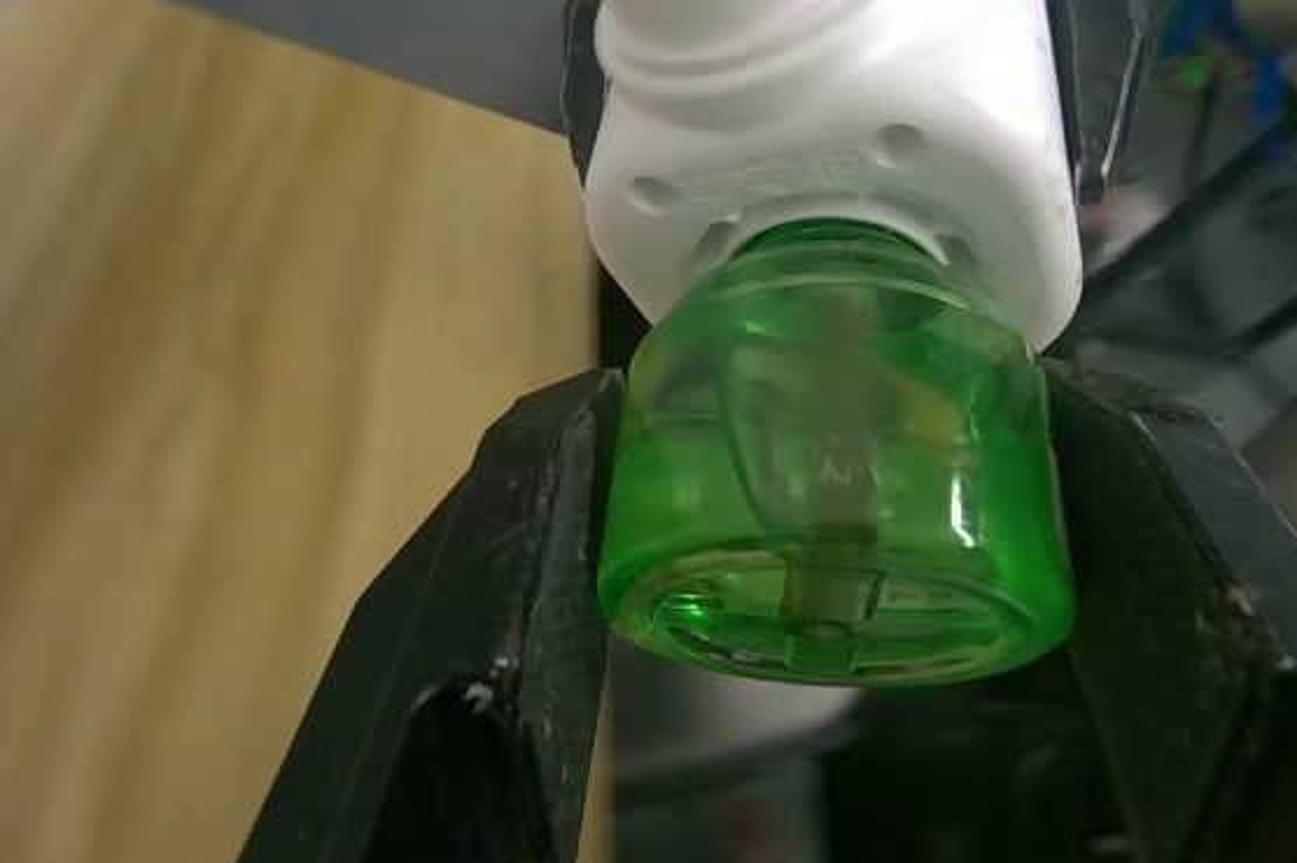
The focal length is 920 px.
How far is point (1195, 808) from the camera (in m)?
0.064
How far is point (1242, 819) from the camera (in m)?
0.062
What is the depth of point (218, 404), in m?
0.355
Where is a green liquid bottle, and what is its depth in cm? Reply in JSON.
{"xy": [829, 455], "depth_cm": 7.0}
